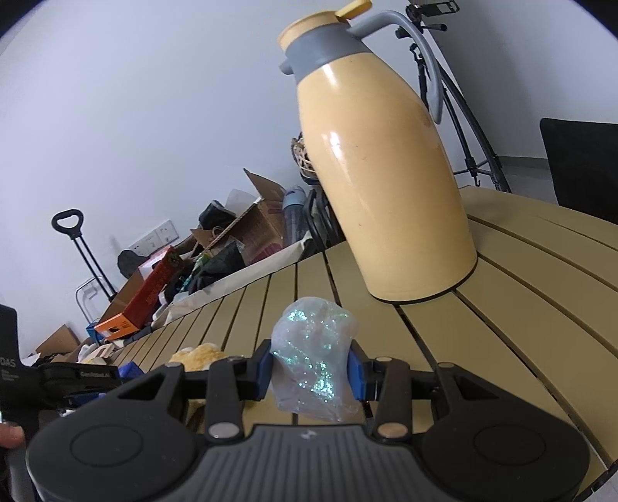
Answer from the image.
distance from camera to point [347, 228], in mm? 296
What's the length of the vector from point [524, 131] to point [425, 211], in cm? 236.4
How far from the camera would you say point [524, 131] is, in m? 1.589
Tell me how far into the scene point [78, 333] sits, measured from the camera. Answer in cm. 125.9
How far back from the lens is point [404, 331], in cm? 25.2
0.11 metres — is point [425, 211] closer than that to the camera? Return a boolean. false
